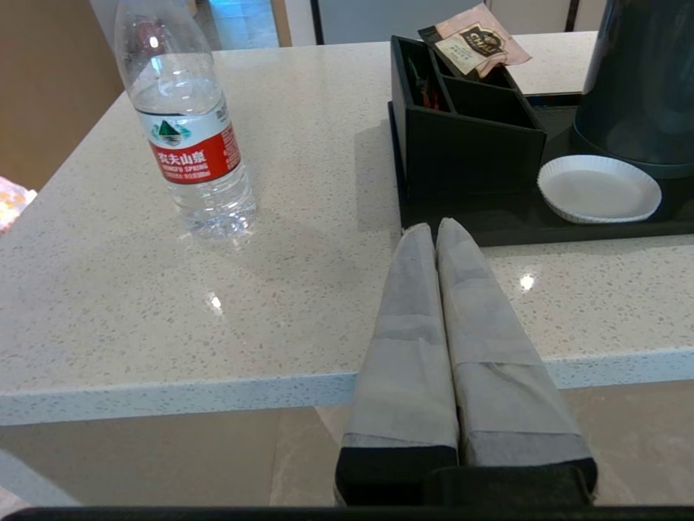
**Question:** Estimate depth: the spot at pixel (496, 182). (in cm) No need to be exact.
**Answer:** 41 centimetres.

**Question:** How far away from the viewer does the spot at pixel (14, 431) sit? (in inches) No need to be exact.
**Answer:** 16 inches.

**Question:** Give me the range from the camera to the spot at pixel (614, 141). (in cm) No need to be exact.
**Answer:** 43 centimetres.

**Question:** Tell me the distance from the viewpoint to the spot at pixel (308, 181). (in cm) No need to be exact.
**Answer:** 47 centimetres.

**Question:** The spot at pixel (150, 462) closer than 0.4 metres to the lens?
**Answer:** No.

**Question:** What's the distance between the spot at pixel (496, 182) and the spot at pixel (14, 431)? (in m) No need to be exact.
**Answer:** 0.44 metres.

